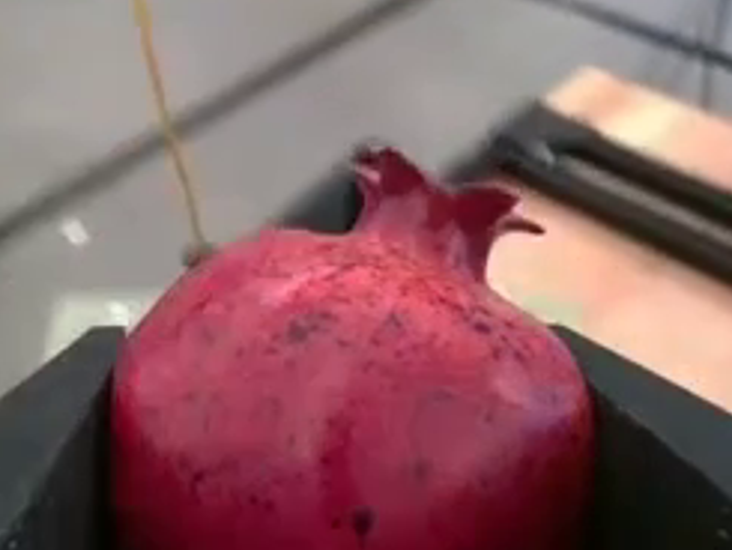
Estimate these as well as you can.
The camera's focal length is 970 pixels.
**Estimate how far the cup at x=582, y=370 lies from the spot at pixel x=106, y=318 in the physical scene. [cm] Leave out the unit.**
Cup not visible

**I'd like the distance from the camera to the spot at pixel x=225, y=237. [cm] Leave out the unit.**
200

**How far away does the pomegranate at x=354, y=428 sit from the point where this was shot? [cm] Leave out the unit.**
8

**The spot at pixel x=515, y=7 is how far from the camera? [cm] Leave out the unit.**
281

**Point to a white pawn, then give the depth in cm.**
Not in the image

